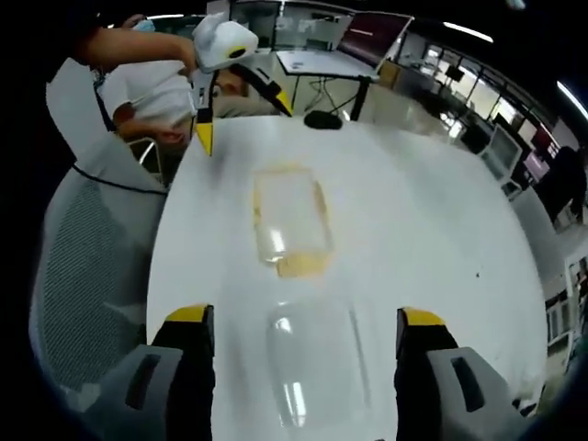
### How far does the camera sit from the lid @ x=317, y=367 in centimeters?
18.4 centimeters

### From this vantage point, how far off is the spot at x=142, y=229 in centimeters?
23.8 centimeters

### From the camera's point of view, which is nearer: the spot at x=318, y=245 or the spot at x=359, y=378?
the spot at x=359, y=378

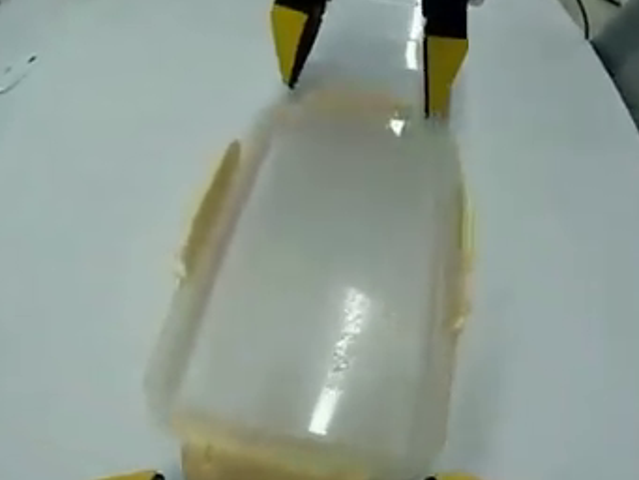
### How far does the camera sit from the spot at x=122, y=289 in centimeters?
16.2 centimeters

### From this vantage point, how far off is the spot at x=255, y=29 in centimeters?
29.7 centimeters

### From the camera's point of view, which is nearer: the spot at x=407, y=17 or the spot at x=319, y=405?
the spot at x=319, y=405

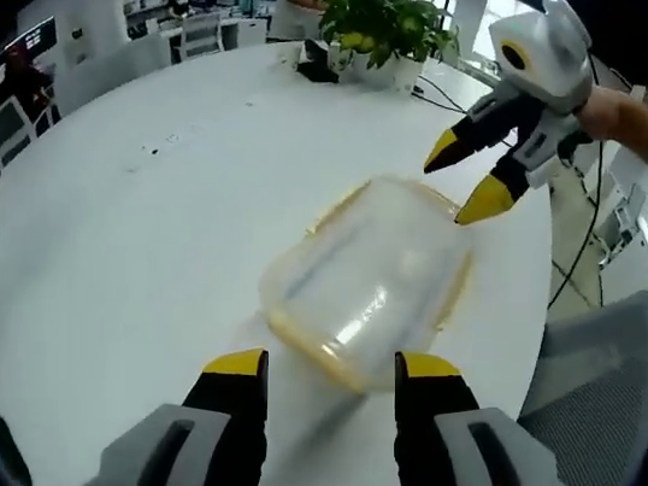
### How far does the camera sit from the round white counter @ x=133, y=250 in centimeters?
21.8 centimeters

### From this vantage point, how far off is the leafy potted plant @ x=382, y=23 in centimeters?
43.1 centimeters

### From the camera's point of view, which is nearer: the spot at x=219, y=276 or the spot at x=440, y=191?
the spot at x=219, y=276

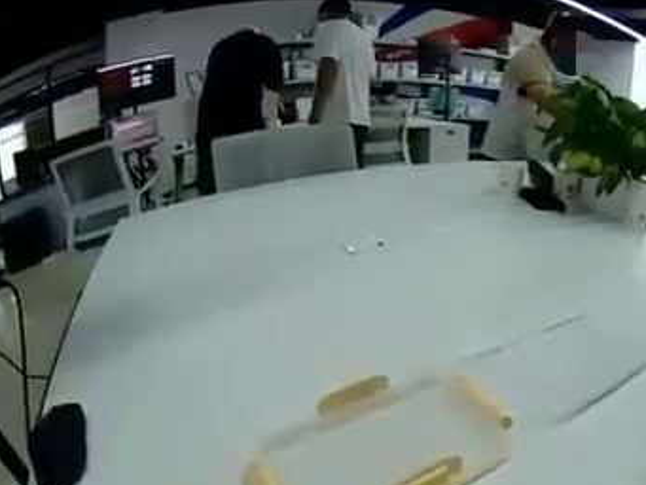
### How far does the camera sit from the potted green plant @ x=610, y=144 in centimeters?
69.0 centimeters

### From this vantage point, how far off is the spot at x=175, y=107 in centimeters?
366.2 centimeters

### From the camera's point of view, which is nearer: the spot at x=425, y=364 or the oval office table @ x=396, y=315?
the spot at x=425, y=364

